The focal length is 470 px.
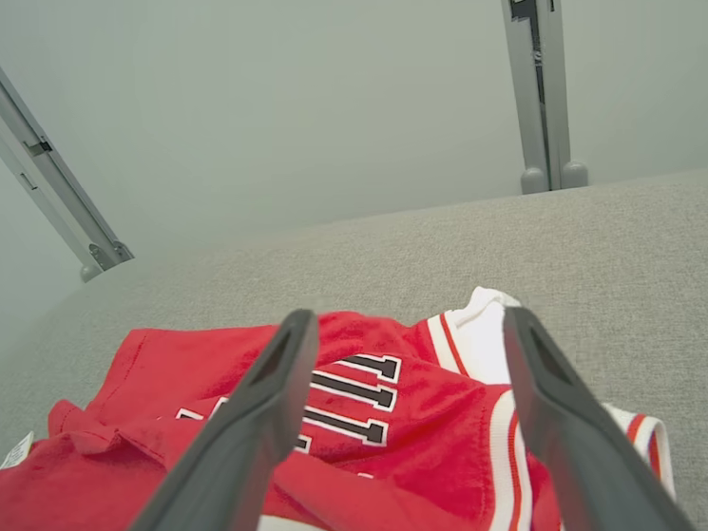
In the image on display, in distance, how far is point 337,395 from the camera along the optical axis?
0.804ft

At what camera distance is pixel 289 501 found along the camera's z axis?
0.695 feet

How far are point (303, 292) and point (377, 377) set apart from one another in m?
0.186

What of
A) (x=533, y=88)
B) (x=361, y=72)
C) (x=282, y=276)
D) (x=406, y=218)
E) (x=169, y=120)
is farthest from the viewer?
(x=169, y=120)

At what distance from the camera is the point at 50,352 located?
0.495 metres

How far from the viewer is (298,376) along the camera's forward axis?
9.2 centimetres

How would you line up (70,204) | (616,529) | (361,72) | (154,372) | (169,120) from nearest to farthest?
(616,529) → (154,372) → (361,72) → (169,120) → (70,204)

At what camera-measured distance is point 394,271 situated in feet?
1.299

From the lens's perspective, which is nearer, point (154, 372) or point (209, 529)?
point (209, 529)

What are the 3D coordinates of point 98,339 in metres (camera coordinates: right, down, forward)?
(-0.252, 0.074, 0.476)

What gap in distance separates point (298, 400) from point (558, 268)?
11.19 inches

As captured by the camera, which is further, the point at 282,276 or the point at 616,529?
the point at 282,276

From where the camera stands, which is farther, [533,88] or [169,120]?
[169,120]

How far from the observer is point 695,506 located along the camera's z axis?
17.6 centimetres

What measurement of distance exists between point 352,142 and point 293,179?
0.503 feet

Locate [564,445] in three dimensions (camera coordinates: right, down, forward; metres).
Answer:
(0.034, 0.029, 0.071)

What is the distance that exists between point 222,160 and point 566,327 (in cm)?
83.7

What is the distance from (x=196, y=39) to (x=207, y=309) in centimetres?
60.6

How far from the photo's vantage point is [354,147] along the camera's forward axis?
0.868 m

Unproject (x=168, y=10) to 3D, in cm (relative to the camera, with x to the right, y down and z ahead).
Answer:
(-31.5, -43.5, 83.1)

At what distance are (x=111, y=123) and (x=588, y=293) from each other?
1003mm

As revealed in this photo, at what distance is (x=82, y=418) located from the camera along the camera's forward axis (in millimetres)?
331

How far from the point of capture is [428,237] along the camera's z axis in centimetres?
43.0
